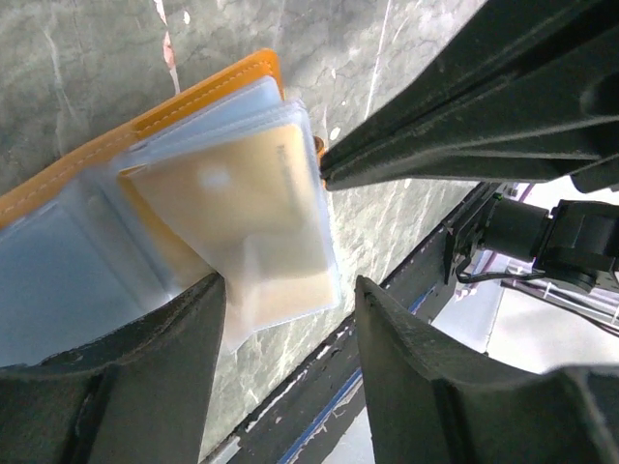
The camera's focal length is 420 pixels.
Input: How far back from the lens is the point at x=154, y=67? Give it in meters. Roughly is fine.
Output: 0.12 m.
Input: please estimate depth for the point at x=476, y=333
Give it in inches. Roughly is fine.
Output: Somewhere near 30 in.
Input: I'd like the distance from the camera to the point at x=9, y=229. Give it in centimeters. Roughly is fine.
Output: Roughly 10 cm.
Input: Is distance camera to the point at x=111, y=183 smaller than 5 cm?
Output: Nope.
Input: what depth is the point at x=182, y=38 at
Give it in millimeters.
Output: Depth: 127 mm.
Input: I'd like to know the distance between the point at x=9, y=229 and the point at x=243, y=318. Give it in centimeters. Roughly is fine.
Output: Straight line: 8 cm.
